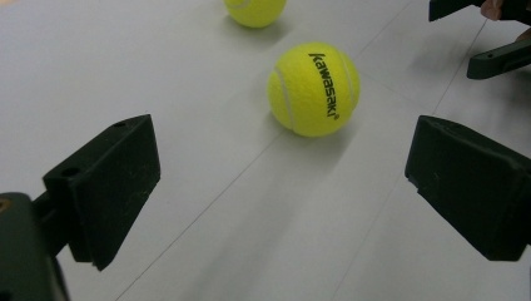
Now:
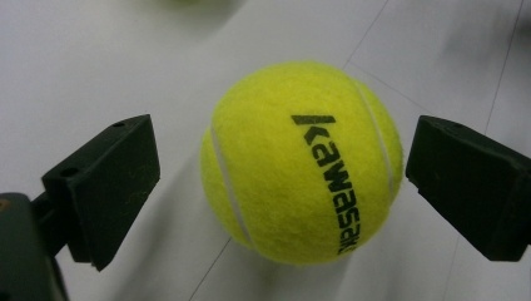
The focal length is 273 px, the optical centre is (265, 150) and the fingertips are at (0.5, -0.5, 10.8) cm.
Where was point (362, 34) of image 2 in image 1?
[359, 52]
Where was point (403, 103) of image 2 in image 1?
[381, 88]
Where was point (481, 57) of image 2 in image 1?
[439, 68]
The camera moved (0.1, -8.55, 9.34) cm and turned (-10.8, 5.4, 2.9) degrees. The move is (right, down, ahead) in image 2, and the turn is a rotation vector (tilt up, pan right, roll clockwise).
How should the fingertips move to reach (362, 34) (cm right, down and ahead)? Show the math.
Same point in image 1: (359, 52)
Lens distortion: small
Corrected for the turn = (359, 52) rotated by (10.8, -5.4, -2.9) degrees = (332, -12)
Parallax in y = -12 - 34 = -46 px
Pixels from centre = -12 - 150 = -162 px
Depth = (focal length * move down - pixels from centre * move ahead) / parallax = (273 * (-8.55) - (-162) * 9.34) / (-46) = (-2334.15 - (-1513.08)) / (-46) = -821.07 / (-46) = 17.8 cm
Right of the camera = (x - centre x) * depth / focal length = (362 - 265) * 17.8 / 273 = 6.3 cm
Down from the camera = (y - centre y) * depth / focal length = (34 - 150) * 17.8 / 273 = -7.6 cm
From the fingertips = (right, down, depth) - fingertips = (6.3, -7.6, 17.8) - (0.5, -0.5, 10.8) = (5.8, -7.1, 7.0) cm
Between the fingers? no
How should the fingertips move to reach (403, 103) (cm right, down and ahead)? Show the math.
Same point in image 1: (381, 88)
Lens distortion: small
Corrected for the turn = (381, 88) rotated by (10.8, -5.4, -2.9) degrees = (353, 29)
Parallax in y = 29 - 103 = -74 px
Pixels from centre = 29 - 150 = -121 px
Depth = (focal length * move down - pixels from centre * move ahead) / parallax = (273 * (-8.55) - (-121) * 9.34) / (-74) = (-2334.15 - (-1130.14)) / (-74) = -1204.01 / (-74) = 16.3 cm
Right of the camera = (x - centre x) * depth / focal length = (403 - 265) * 16.3 / 273 = 8.2 cm
Down from the camera = (y - centre y) * depth / focal length = (103 - 150) * 16.3 / 273 = -2.8 cm
From the fingertips = (right, down, depth) - fingertips = (8.2, -2.8, 16.3) - (0.5, -0.5, 10.8) = (7.7, -2.3, 5.5) cm
Between the fingers? no
